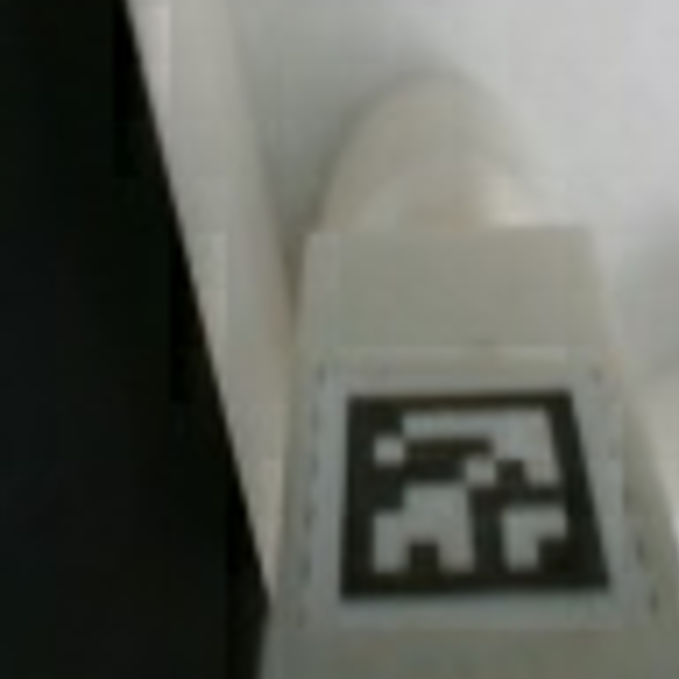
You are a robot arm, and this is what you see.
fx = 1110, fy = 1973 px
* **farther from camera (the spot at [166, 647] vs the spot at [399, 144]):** The spot at [166, 647].
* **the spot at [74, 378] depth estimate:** 16.3 centimeters.
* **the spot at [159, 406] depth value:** 16.4 centimeters.
